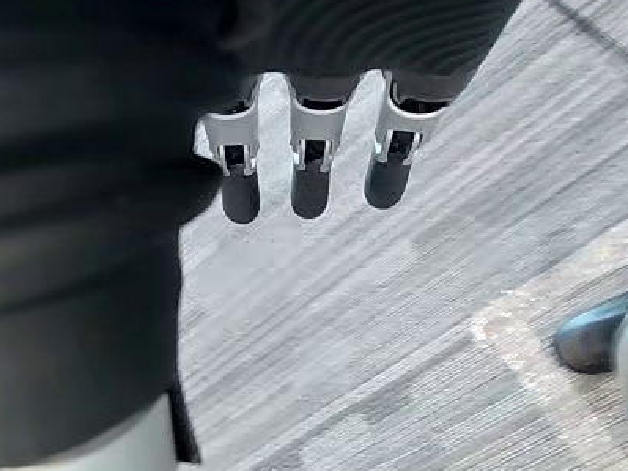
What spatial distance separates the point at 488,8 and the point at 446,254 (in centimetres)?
51.6

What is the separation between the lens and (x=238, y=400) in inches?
26.27

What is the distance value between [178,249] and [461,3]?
5.6 centimetres

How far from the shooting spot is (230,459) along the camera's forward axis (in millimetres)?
666

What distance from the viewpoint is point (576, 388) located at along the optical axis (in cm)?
51.6

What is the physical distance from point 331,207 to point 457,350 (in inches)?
9.24

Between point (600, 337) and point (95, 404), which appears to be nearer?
point (95, 404)

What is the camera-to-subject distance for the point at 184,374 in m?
0.706

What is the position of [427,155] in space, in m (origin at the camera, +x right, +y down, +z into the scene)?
(0.137, -0.098, 0.593)

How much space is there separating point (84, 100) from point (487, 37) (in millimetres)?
74

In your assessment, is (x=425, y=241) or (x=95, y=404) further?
(x=425, y=241)

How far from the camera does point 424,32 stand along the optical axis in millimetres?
80

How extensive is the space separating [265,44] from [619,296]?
21.62 inches

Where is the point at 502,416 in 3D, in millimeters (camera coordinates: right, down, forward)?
(207, 201, 539)

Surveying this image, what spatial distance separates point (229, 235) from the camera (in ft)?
2.295

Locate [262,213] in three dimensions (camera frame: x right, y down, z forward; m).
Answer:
(-0.076, -0.031, 0.681)

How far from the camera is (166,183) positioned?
54 millimetres

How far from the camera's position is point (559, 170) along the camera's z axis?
539mm

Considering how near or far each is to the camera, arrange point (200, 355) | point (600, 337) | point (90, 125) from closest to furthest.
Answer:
1. point (90, 125)
2. point (600, 337)
3. point (200, 355)

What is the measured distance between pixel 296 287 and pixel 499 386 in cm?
27.1

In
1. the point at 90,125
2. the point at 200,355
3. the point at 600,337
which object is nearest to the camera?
the point at 90,125

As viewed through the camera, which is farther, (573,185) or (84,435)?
(573,185)

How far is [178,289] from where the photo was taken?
6.6 cm
